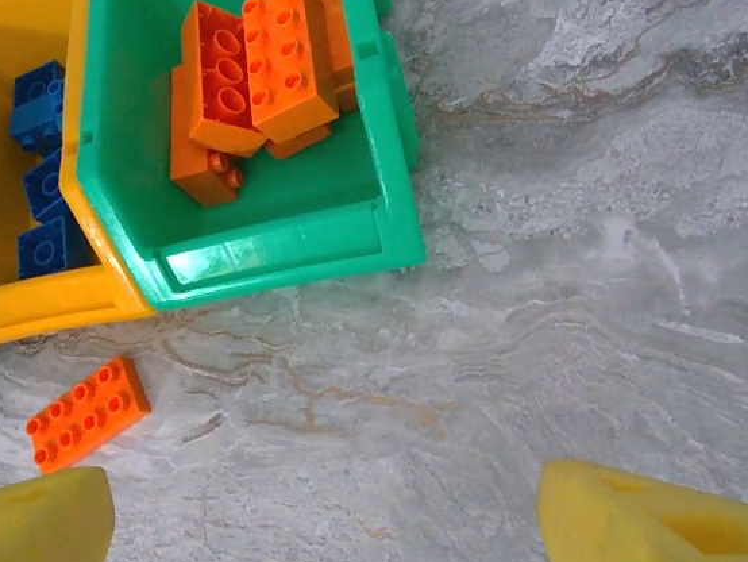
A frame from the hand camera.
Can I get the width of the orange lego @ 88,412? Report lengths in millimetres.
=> 32mm
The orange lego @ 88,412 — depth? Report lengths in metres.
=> 0.252m
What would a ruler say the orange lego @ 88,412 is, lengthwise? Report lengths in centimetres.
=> 6.3cm
